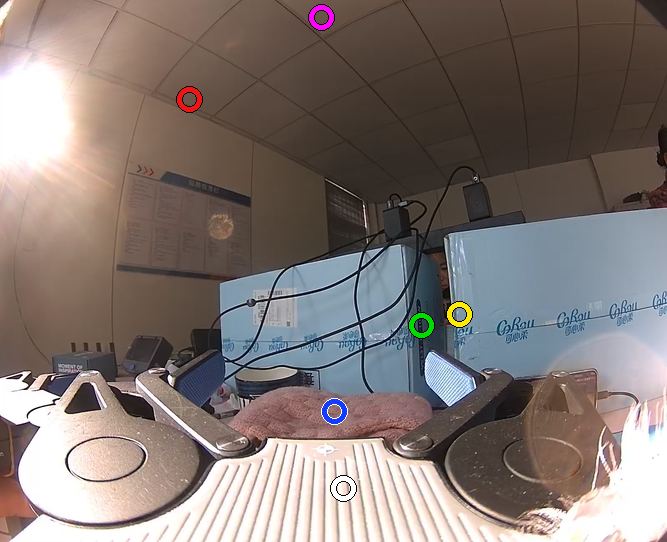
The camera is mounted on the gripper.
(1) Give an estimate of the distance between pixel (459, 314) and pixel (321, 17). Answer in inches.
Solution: 74.1
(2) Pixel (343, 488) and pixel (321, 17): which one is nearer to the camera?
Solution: pixel (343, 488)
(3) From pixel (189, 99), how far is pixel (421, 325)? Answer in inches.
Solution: 95.0
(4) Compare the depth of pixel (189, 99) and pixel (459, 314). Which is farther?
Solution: pixel (189, 99)
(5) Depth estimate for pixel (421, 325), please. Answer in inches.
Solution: 17.6
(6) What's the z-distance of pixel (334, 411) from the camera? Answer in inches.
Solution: 11.8
